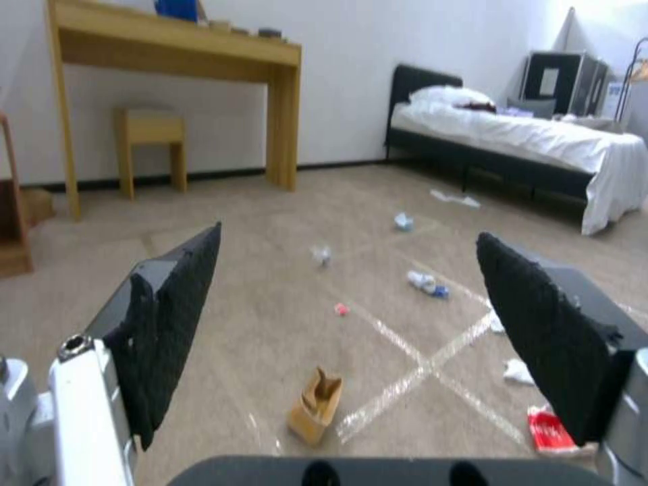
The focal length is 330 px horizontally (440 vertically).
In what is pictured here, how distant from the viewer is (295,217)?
80.24 inches

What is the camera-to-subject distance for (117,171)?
2.119 metres

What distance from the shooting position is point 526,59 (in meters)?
5.402

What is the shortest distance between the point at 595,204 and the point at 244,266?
240.8 centimetres

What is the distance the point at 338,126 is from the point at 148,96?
1.675m

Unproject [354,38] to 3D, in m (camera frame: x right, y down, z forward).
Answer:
(0.295, -1.423, 3.098)

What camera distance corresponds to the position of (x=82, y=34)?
67.84 inches

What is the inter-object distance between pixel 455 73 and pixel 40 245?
439.0cm

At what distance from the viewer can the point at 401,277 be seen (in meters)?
1.527

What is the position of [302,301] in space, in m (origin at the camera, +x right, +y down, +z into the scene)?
(-0.083, 0.178, 1.281)

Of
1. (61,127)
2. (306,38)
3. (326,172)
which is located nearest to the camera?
(61,127)

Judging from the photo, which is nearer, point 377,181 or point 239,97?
point 239,97

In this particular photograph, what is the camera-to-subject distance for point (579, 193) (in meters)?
2.380

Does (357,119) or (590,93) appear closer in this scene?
(357,119)

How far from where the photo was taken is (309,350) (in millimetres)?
1056

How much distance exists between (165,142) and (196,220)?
518mm

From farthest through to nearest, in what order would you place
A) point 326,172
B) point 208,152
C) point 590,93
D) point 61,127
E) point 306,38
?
point 590,93, point 326,172, point 306,38, point 208,152, point 61,127

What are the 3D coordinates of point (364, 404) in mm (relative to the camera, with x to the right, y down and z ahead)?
(113, 337, 897)

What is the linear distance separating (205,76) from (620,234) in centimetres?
320.3

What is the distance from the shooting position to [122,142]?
1948mm

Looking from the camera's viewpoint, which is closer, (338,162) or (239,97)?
(239,97)

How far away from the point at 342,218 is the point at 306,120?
43.88 inches

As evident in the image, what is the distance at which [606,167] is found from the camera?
7.281 ft
